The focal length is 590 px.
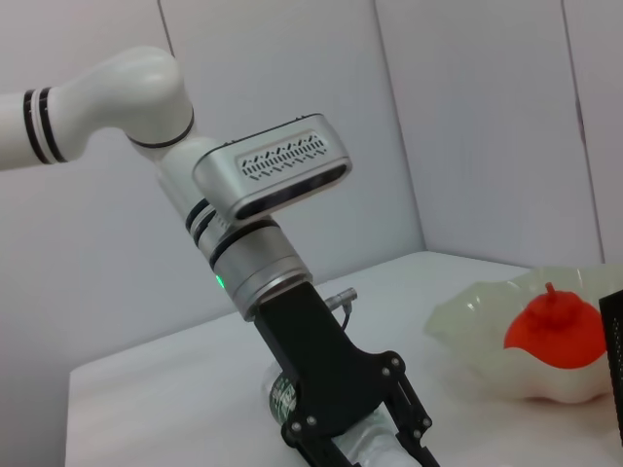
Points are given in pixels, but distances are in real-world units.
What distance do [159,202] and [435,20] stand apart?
470 millimetres

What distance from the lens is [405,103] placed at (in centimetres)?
95.8

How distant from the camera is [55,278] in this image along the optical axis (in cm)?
82.0

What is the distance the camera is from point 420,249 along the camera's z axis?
1.03m

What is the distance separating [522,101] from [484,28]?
10.7 centimetres

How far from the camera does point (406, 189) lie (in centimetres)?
101.5

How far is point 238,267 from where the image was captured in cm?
38.6

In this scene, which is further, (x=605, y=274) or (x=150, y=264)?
(x=150, y=264)

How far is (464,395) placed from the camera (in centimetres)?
49.6

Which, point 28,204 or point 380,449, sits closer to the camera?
point 380,449

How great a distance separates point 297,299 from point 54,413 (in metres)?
0.62

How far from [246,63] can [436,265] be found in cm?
42.2

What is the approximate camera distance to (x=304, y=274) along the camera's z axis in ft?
1.28

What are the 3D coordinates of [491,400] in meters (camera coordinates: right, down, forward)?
(0.139, 0.133, 0.478)

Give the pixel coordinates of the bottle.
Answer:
[292, 395]

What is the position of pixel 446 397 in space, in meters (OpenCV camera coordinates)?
(0.108, 0.137, 0.499)

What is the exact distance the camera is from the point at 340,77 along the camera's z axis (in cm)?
95.1

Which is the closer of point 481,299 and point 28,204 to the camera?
point 481,299
